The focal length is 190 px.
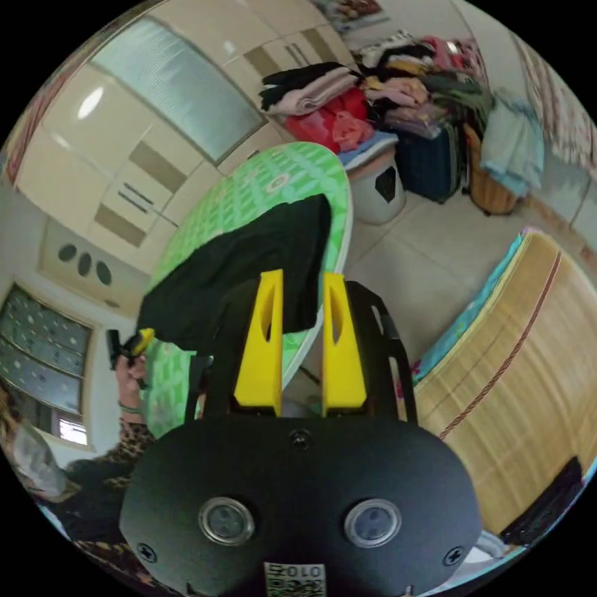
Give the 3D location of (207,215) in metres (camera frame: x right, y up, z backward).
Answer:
(-0.411, 0.371, -0.743)

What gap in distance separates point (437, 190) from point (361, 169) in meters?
0.59

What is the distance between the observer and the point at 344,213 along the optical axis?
282mm

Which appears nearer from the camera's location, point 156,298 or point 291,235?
point 291,235

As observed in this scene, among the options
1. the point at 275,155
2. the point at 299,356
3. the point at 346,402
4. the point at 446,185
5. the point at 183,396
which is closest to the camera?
the point at 346,402

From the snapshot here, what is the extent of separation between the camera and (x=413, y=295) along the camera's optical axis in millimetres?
983

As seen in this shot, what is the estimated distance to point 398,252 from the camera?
1.12 meters

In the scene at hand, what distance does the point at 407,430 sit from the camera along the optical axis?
1.71 inches

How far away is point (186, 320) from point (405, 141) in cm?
141.9

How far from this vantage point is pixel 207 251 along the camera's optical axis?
1.621ft

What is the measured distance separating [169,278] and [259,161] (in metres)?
0.60

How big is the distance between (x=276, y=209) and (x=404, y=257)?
3.425 feet

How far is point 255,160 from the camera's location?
70.0cm

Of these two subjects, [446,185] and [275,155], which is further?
[446,185]

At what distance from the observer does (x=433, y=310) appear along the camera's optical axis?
2.905ft

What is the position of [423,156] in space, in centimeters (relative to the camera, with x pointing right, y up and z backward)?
(74.7, 85.6, -78.5)

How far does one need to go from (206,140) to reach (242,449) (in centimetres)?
146.2

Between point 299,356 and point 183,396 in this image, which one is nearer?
point 299,356

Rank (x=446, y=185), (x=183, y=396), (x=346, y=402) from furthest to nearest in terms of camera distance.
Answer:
(x=446, y=185) > (x=183, y=396) > (x=346, y=402)

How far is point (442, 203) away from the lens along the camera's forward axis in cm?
101.5

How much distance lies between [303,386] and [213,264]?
1033 mm

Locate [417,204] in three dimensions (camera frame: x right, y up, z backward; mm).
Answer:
(889, 702, -1143)

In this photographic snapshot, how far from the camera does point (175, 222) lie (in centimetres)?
112.5
